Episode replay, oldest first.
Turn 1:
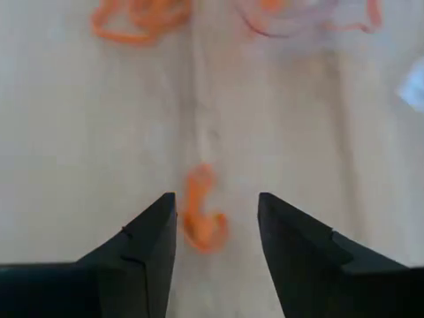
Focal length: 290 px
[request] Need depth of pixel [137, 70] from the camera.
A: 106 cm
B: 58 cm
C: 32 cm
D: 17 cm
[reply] D
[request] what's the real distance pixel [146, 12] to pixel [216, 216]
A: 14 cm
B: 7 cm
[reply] A
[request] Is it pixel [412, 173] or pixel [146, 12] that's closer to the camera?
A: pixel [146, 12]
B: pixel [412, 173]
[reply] A
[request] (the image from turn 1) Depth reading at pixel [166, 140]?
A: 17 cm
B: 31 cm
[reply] A
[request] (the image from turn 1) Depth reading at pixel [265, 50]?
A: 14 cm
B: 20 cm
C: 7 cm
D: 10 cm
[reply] B
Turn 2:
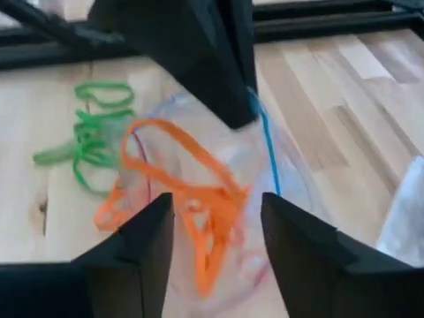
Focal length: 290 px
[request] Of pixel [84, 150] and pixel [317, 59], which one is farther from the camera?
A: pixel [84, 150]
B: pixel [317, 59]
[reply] B
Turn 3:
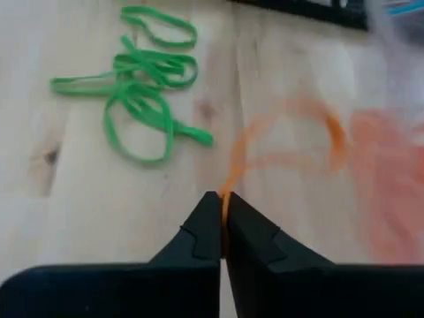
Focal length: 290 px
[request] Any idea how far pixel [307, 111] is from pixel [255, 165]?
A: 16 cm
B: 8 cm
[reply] B
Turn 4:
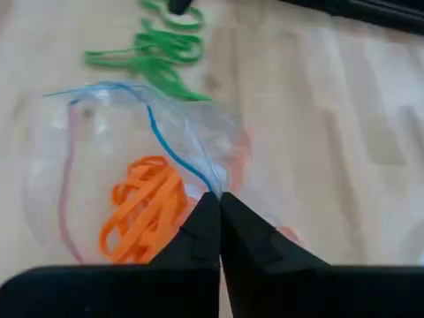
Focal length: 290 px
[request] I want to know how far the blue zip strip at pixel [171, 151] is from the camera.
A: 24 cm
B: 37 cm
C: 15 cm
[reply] A
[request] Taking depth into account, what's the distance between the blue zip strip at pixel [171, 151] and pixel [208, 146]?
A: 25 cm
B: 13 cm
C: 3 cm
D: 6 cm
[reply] C
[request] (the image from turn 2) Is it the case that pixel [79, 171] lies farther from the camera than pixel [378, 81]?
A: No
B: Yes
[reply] A
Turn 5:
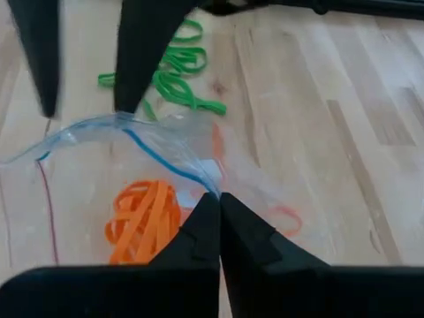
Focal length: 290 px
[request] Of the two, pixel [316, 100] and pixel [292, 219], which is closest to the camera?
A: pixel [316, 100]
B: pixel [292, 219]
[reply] B
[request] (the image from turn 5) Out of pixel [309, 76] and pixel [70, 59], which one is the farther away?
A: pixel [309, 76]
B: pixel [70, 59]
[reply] A
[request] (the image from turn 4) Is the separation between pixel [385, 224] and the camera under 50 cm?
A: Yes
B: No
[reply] A
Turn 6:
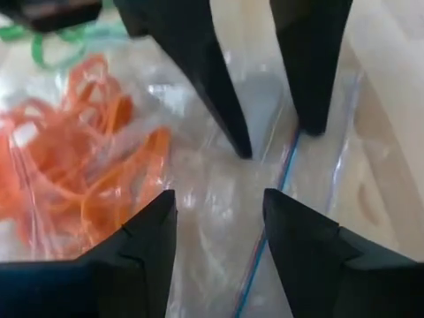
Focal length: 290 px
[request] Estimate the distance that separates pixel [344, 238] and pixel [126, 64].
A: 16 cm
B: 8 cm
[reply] A
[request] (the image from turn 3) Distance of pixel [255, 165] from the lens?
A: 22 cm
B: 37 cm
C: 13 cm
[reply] A
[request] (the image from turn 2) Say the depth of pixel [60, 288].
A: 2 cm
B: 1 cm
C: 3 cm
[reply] C
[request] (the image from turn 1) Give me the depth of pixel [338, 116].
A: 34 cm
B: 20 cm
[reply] B
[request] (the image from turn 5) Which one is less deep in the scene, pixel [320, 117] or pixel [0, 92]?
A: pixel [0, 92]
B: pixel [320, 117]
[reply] A
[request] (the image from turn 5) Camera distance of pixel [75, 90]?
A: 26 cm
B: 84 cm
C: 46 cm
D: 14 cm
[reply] A
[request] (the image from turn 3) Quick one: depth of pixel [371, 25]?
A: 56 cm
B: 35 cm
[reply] B
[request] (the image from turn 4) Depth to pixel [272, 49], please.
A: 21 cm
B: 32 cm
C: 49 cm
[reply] B
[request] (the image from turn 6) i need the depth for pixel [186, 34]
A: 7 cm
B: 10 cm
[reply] B
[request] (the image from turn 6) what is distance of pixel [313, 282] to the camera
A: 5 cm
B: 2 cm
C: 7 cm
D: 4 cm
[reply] C
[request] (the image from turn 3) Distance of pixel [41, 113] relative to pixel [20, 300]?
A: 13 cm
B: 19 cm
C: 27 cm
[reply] B
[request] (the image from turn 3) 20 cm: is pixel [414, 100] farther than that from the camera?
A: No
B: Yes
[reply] B
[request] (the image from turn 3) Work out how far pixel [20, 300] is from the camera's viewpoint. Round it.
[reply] 3 cm.
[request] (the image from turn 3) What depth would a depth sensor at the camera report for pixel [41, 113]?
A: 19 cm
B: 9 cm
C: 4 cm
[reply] A
